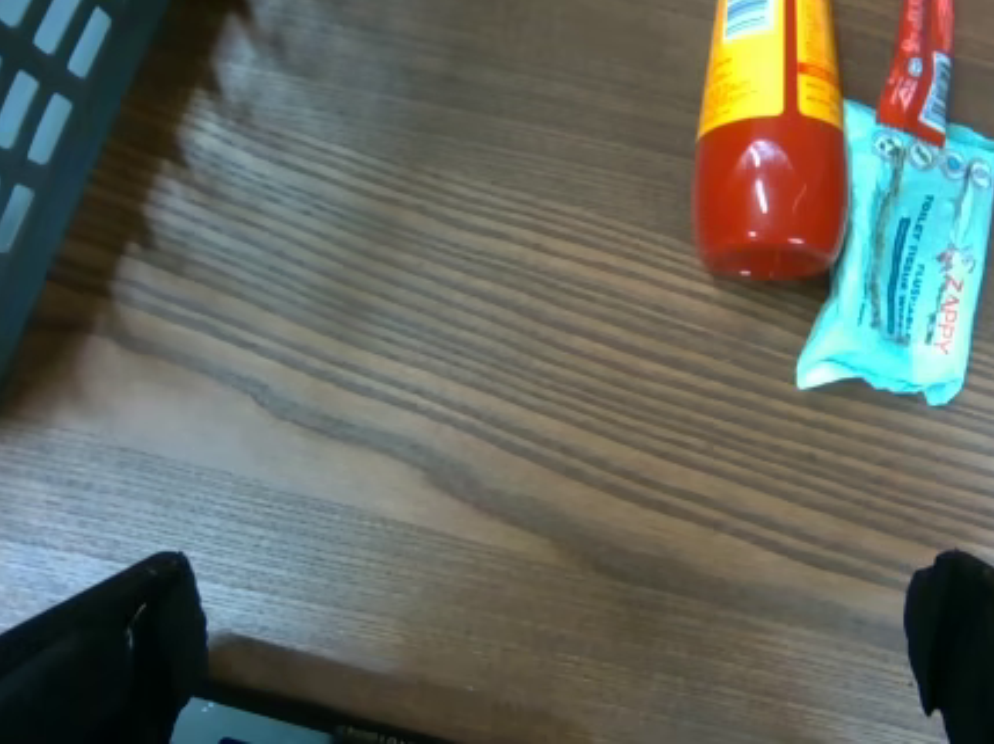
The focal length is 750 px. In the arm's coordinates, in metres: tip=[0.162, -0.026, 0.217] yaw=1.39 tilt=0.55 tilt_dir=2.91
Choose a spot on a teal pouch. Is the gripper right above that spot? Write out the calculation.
Teal pouch: pixel (893, 330)
Where the gripper would land: (544, 455)
Offset right in the picture: about 0.143 m
Offset up in the picture: about 0.055 m
Picture right, in the arm's axes = (cos(yaw), sin(yaw)) = (cos(1.39), sin(1.39)) = (0.180, 0.984)
Picture up, in the arm's axes = (-sin(yaw), cos(yaw)) = (-0.984, 0.180)
Move = offset right * picture right + offset up * picture up = 0.143 * (0.180, 0.984) + 0.055 * (-0.984, 0.180) = (-0.028, 0.151) m
Goal = tip + move = (0.162, -0.026) + (-0.028, 0.151) = (0.134, 0.125) m
Length of the move = sqrt((-0.028)^2 + 0.151^2) = 0.154 m
Lined up (within 0.02 m)? 0.154 >= 0.02, so no
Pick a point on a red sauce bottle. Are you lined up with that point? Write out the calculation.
Red sauce bottle: pixel (775, 156)
Where the gripper would land: (544, 455)
Offset right in the picture: about 0.085 m
Offset up in the picture: about 0.116 m
Picture right, in the arm's axes = (cos(yaw), sin(yaw)) = (cos(1.39), sin(1.39)) = (0.180, 0.984)
Picture up, in the arm's axes = (-sin(yaw), cos(yaw)) = (-0.984, 0.180)
Move = offset right * picture right + offset up * picture up = 0.085 * (0.180, 0.984) + 0.116 * (-0.984, 0.180) = (-0.099, 0.105) m
Goal = tip + move = (0.162, -0.026) + (-0.099, 0.105) = (0.063, 0.079) m
Length of the move = sqrt((-0.099)^2 + 0.105^2) = 0.144 m
Lined up (within 0.02 m)? 0.144 >= 0.02, so no
